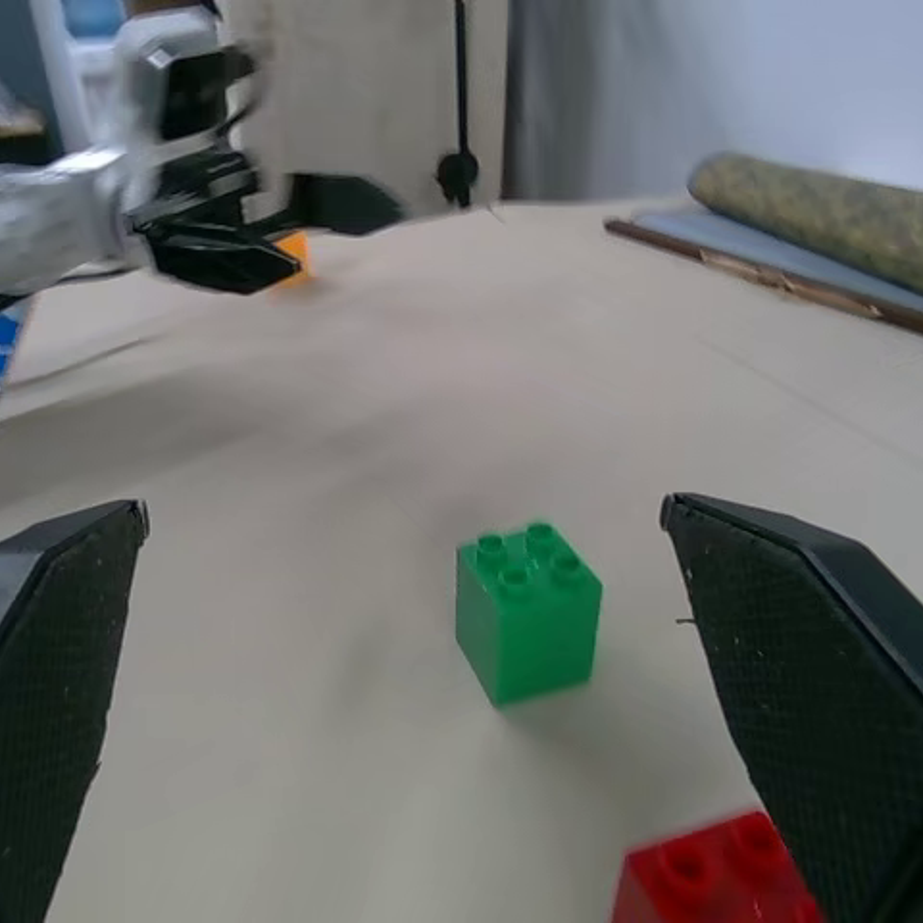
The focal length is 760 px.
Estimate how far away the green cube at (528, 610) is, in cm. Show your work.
Actual size: about 4.9 cm
Endpoints: (507, 534), (552, 693)
Size in pixels = sqrt((552 - 507)^2 + (693 - 534)^2) = 165 px
Depth = focal length * actual size / size in pixels = 760 * 4.9 / 165 = 22.6 cm
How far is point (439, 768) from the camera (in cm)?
20.4
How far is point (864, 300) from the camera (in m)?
0.468
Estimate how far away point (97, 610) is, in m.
0.084
